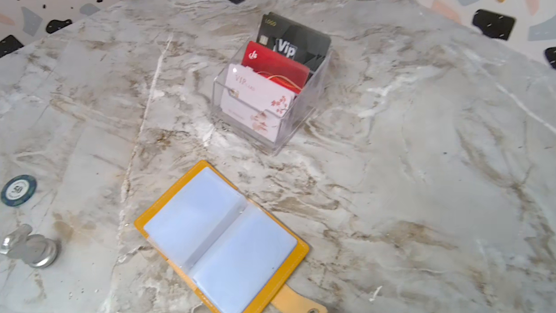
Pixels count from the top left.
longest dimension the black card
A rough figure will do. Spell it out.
Ninety-one millimetres.

